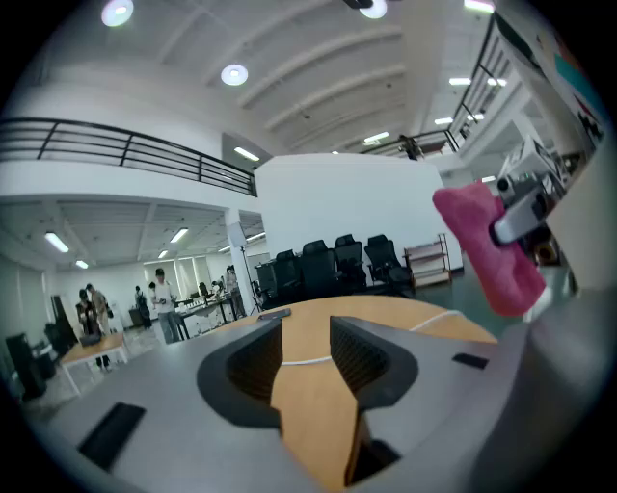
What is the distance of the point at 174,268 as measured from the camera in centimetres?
415.5

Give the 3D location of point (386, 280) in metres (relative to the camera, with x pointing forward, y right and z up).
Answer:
(1.939, 1.121, -0.499)

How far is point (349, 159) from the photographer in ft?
9.148

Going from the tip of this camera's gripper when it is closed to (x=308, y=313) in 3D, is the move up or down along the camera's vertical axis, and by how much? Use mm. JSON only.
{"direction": "down", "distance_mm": 257}

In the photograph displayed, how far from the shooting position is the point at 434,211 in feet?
7.372

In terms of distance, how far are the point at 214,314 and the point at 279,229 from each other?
2.286 metres

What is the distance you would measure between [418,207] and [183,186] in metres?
4.327

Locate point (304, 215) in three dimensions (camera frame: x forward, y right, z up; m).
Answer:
(3.180, -0.096, 0.690)

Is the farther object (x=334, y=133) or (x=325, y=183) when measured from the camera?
(x=334, y=133)

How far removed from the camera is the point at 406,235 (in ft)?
8.024

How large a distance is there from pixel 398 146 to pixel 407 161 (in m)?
2.098

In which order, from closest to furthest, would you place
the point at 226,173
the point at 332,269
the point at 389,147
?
the point at 332,269 → the point at 226,173 → the point at 389,147

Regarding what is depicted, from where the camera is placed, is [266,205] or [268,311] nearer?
[268,311]

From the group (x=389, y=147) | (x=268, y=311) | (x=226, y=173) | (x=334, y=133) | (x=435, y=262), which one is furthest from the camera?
(x=334, y=133)

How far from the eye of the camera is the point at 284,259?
2.422 metres

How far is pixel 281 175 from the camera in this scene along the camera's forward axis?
337.7cm

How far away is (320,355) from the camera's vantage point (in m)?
0.325

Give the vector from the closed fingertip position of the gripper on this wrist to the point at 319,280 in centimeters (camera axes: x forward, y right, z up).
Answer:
(185.5, 14.4, -42.0)

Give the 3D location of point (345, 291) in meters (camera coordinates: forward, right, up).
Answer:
(1.818, 0.481, -0.586)

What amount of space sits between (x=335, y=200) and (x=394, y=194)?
1184 millimetres

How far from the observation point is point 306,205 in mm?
3152

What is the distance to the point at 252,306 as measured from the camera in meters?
2.725

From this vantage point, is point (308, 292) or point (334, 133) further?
point (334, 133)

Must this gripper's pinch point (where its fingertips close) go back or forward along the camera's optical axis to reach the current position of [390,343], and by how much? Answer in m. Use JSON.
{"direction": "back", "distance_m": 0.048}

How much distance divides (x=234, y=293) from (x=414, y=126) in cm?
748.9

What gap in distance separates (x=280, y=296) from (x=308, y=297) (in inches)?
20.09

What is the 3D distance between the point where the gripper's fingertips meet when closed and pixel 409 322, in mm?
411
